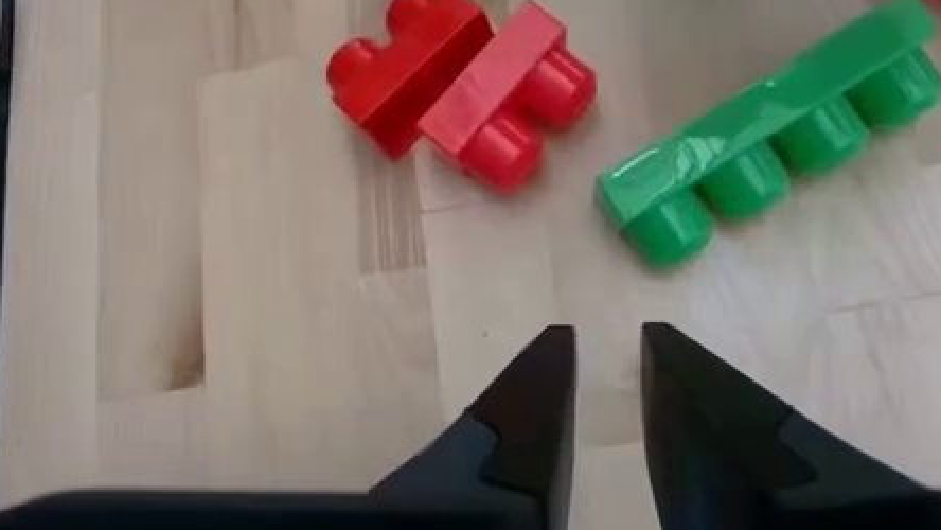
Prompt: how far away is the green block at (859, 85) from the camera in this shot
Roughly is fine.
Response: 24 cm.

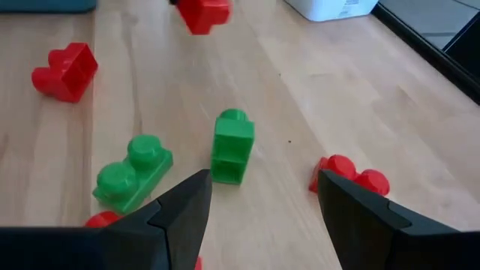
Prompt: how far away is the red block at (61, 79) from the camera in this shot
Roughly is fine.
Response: 24 cm.

